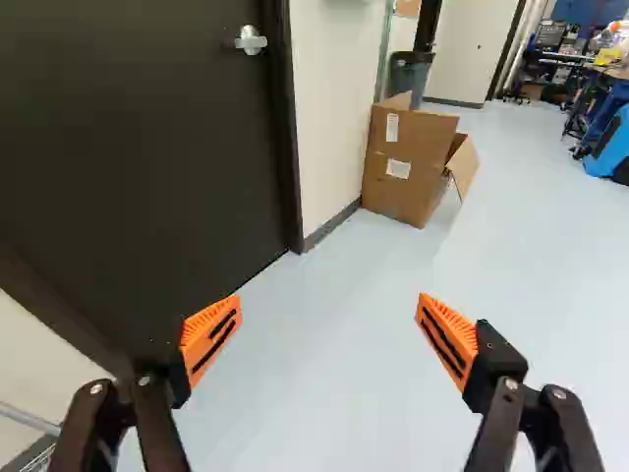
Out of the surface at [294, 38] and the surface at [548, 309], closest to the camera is the surface at [294, 38].
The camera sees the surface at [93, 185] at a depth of 58.4 centimetres.
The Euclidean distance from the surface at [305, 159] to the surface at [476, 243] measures 115.3 centimetres.
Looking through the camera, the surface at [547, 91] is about 491.4 centimetres away.
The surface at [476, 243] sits 142.6 centimetres from the camera.
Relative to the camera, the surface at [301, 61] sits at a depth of 83.8 centimetres.
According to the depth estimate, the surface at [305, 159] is 106.9 centimetres from the camera.
